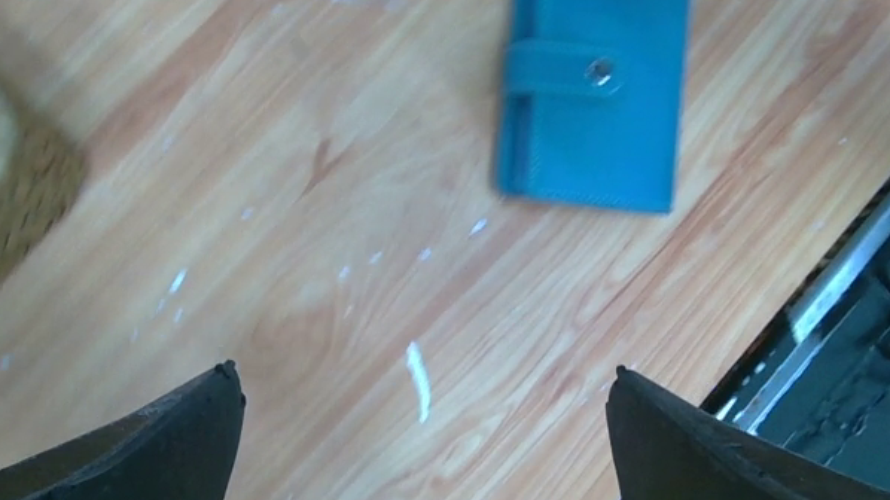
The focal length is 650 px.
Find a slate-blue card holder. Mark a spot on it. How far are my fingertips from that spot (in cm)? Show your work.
Where the fingertips would meet: at (425, 381), depth ≈ 14.9 cm
Slate-blue card holder: at (597, 46), depth ≈ 25.7 cm
Forward = object depth − fingertip depth = 25.7 − 14.9 = 10.8 cm
Right of the fingertips ≈ 6.8 cm
Down from the fingertips ≈ -12.1 cm
Straight-line distance = √(forward² + right² + down²) = √(10.8² + 6.8² + (-12.1)²) = 17.6 cm
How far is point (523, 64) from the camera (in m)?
0.257
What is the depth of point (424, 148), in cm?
27.1
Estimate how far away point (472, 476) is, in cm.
28.4
